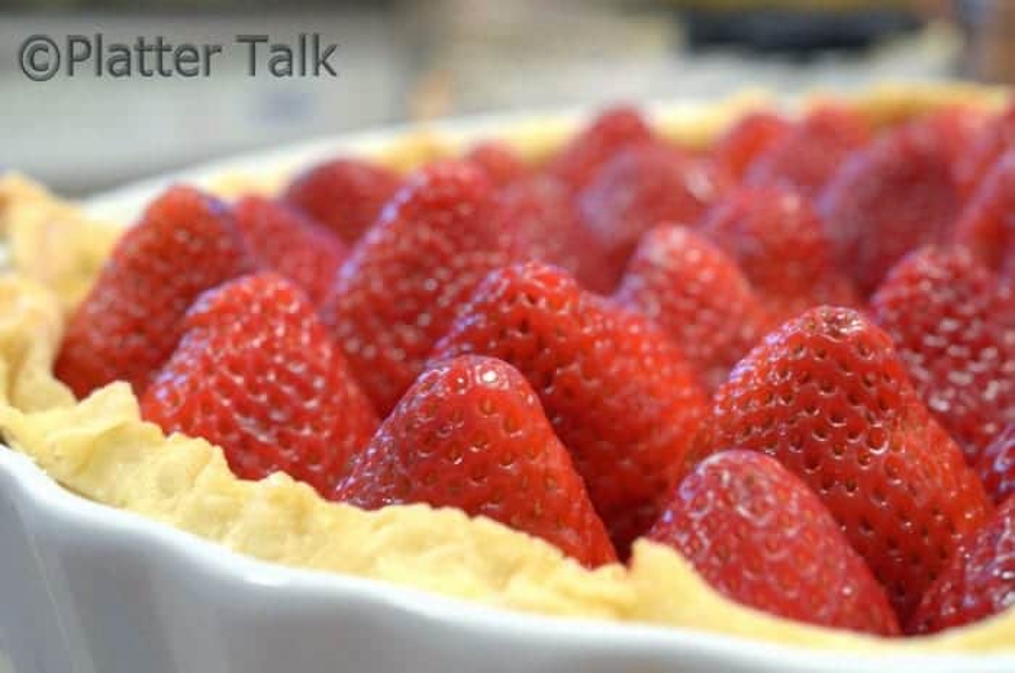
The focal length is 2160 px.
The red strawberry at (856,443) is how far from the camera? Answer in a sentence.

The red strawberry at (856,443) lies at roughly 26.5 cm from the camera.

